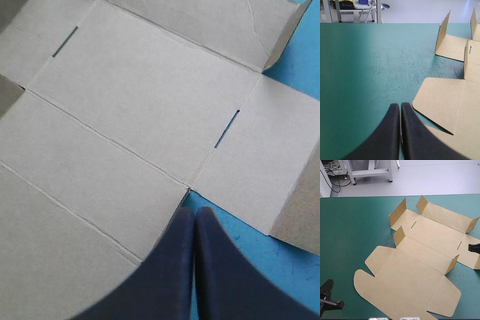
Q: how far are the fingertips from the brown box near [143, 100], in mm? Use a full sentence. From the end effector fingertips to the brown box near [143, 100] it is 348 mm.
